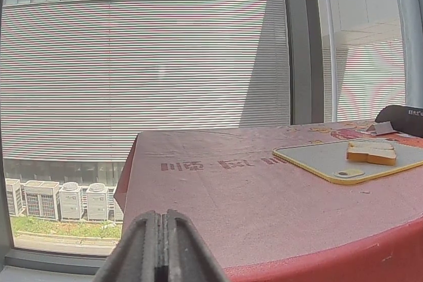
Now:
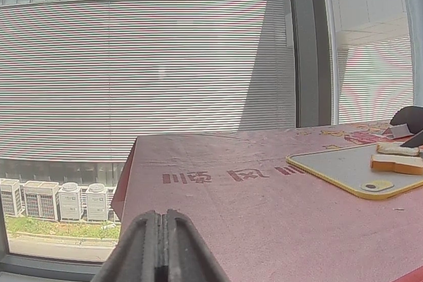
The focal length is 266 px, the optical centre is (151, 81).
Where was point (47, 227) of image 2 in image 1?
[47, 227]
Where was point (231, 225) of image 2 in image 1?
[216, 201]
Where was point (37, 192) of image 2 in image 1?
[37, 191]
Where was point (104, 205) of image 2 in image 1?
[104, 204]
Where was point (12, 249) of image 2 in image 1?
[17, 244]
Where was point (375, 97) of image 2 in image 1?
[373, 97]
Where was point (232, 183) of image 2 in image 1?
[221, 170]
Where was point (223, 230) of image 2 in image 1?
[209, 205]
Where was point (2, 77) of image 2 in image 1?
[5, 77]
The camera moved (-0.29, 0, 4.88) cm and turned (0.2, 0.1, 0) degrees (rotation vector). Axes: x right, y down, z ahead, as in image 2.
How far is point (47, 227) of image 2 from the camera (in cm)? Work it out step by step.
In image 1: (47, 227)
Lens distortion: too large to triangulate
Depth: about 113.1 cm
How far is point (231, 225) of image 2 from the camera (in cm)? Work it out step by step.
In image 1: (216, 201)
Lens distortion: too large to triangulate
Depth: about 21.4 cm
